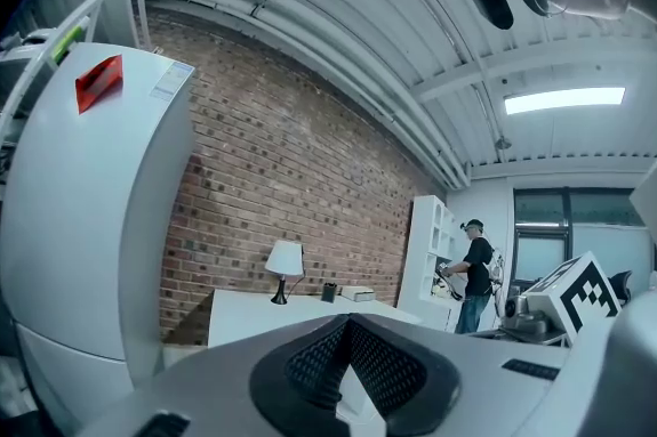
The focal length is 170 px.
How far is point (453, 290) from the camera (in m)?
1.936
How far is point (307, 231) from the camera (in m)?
1.217
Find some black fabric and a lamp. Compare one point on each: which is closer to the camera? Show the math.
Black fabric: at (480, 251), depth ~ 150.7 cm
Lamp: at (285, 261), depth ~ 89.1 cm
Compare the depths: 89.1 < 150.7
Closer: lamp
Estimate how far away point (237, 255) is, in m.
0.923
